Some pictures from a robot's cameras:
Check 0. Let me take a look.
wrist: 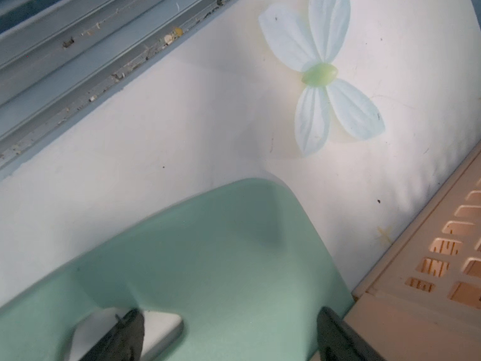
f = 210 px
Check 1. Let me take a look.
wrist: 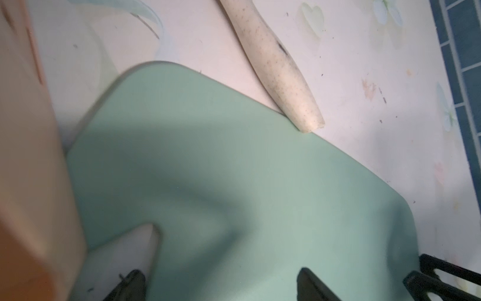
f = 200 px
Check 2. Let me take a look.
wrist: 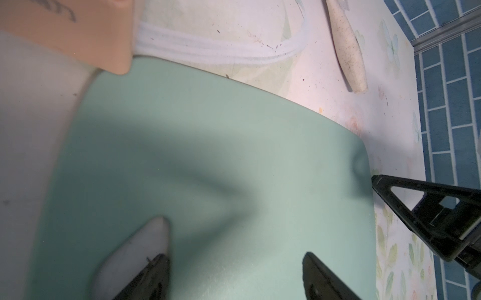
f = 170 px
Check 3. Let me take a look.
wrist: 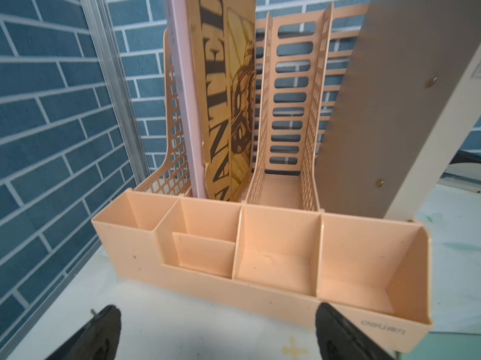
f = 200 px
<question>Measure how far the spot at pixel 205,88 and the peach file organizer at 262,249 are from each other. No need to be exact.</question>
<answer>It's about 18 centimeters.</answer>
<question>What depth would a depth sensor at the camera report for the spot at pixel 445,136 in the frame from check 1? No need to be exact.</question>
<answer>Somewhere near 36 centimeters.</answer>
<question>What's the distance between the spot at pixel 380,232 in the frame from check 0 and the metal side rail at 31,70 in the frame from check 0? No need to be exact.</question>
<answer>Roughly 24 centimeters.</answer>
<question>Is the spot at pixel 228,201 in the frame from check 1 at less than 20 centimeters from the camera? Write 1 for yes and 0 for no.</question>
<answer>1</answer>
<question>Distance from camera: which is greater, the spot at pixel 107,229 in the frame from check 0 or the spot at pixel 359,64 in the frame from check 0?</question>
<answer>I'd go with the spot at pixel 359,64 in the frame from check 0.</answer>
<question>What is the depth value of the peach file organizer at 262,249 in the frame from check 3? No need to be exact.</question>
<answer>About 25 centimeters.</answer>
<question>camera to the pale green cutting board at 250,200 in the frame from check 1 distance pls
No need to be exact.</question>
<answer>13 centimeters.</answer>
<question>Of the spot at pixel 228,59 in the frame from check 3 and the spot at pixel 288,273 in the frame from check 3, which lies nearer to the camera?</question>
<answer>The spot at pixel 288,273 in the frame from check 3 sits closer.</answer>
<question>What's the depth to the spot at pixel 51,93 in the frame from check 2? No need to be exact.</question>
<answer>It's roughly 8 centimeters from the lens.</answer>
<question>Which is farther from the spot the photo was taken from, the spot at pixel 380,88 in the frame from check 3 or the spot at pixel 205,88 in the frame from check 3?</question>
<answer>That's the spot at pixel 380,88 in the frame from check 3.</answer>
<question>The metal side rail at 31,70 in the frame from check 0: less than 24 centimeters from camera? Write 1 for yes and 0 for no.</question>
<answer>1</answer>
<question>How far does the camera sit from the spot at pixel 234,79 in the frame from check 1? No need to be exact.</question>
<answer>Depth: 14 centimeters.</answer>
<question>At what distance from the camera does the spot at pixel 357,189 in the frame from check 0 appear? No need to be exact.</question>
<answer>That's 16 centimeters.</answer>
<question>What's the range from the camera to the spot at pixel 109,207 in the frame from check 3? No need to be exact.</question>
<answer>24 centimeters.</answer>
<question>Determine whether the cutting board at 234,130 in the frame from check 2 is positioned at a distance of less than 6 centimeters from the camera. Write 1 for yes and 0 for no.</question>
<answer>0</answer>
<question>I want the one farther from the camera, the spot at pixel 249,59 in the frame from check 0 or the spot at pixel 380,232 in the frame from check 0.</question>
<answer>The spot at pixel 380,232 in the frame from check 0, it's more distant.</answer>
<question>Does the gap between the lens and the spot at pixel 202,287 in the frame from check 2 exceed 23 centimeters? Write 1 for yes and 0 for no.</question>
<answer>0</answer>
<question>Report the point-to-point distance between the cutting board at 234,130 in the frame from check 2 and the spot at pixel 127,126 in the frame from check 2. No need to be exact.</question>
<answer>That's roughly 7 centimeters.</answer>
